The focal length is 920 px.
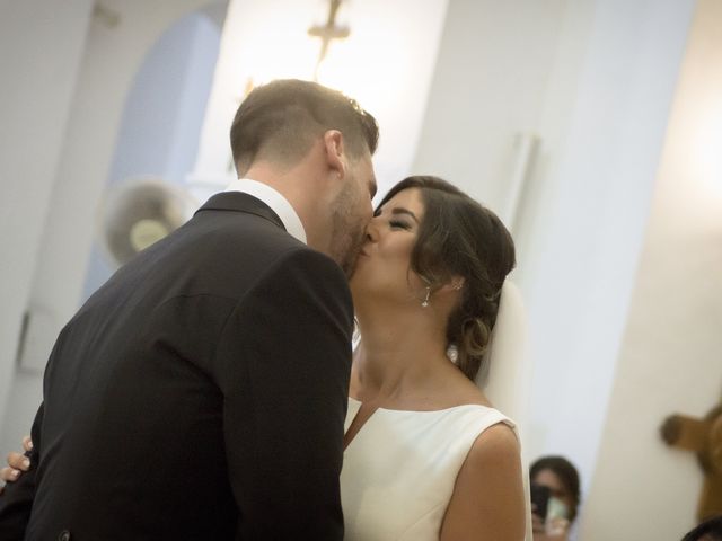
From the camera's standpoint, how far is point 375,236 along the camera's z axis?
8.04 feet

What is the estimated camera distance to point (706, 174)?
4.61 m

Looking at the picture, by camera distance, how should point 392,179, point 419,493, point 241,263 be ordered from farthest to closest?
1. point 392,179
2. point 419,493
3. point 241,263

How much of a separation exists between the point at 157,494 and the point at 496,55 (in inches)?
146

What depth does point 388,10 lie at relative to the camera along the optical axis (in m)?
4.29

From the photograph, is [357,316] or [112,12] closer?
[357,316]

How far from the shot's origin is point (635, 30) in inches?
193

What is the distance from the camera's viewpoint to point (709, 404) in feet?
15.4

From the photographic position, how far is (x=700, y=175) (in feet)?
15.1

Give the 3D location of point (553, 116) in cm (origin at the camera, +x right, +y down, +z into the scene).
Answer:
(105, -84, 501)

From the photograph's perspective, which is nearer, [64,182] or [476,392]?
[476,392]

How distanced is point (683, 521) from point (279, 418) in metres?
3.71

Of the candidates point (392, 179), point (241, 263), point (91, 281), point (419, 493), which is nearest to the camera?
point (241, 263)

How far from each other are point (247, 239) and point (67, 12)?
328 cm

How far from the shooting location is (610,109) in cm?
492

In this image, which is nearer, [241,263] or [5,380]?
[241,263]

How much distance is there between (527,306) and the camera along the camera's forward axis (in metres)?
5.09

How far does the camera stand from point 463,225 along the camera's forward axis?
97.3 inches

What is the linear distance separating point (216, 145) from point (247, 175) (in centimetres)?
262

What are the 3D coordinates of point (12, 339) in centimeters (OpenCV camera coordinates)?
(-171, 34, 452)

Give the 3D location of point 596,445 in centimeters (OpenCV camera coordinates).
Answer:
(115, 86, 449)

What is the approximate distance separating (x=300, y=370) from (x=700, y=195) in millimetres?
3541

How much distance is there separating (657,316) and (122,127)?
3716 mm
